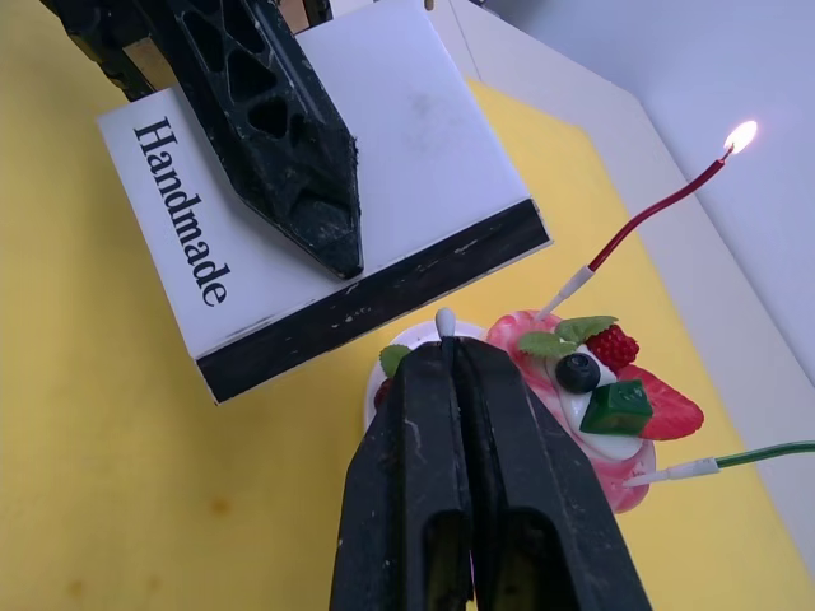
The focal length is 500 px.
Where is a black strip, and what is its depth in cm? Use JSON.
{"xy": [383, 299], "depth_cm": 11.0}
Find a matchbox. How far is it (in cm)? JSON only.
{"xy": [408, 166], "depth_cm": 11.3}
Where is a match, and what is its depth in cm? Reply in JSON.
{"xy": [446, 323], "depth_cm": 11.0}
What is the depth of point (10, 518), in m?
0.13
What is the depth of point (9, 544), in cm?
13.0
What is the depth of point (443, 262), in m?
0.11
